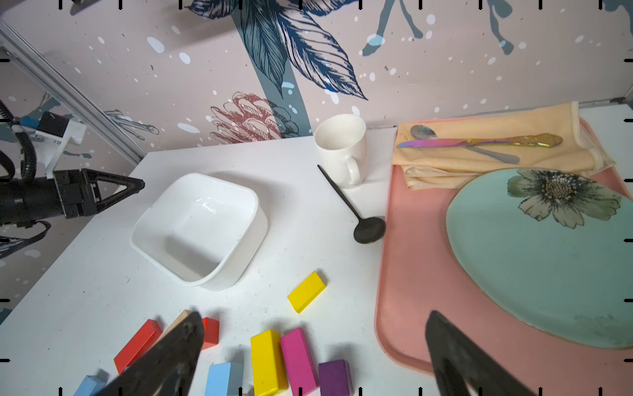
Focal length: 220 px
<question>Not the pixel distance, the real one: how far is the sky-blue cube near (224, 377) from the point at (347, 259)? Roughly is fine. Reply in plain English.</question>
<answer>The estimated distance from the point at (347, 259) to the sky-blue cube near (224, 377) is 20 centimeters.</answer>
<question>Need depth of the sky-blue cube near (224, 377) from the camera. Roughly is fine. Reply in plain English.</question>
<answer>The sky-blue cube near (224, 377) sits 26 centimeters from the camera.</answer>
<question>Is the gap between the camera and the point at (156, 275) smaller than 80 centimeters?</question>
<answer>yes</answer>
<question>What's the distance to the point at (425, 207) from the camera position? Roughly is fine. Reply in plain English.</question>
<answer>In camera coordinates, the point at (425, 207) has a depth of 34 centimeters.</answer>
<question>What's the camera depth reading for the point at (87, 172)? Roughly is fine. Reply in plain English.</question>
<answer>The depth of the point at (87, 172) is 33 centimeters.</answer>
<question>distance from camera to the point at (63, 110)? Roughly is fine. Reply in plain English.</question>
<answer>The range from the camera to the point at (63, 110) is 60 centimeters.</answer>
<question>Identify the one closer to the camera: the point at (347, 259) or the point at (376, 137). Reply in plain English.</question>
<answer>The nearer to the camera, of the point at (347, 259) and the point at (376, 137), is the point at (347, 259).</answer>
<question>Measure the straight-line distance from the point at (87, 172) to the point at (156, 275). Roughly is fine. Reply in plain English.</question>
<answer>The real-world distance between the point at (87, 172) and the point at (156, 275) is approximately 20 centimeters.</answer>
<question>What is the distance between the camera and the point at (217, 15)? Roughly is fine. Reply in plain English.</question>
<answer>The distance from the camera to the point at (217, 15) is 42 centimeters.</answer>
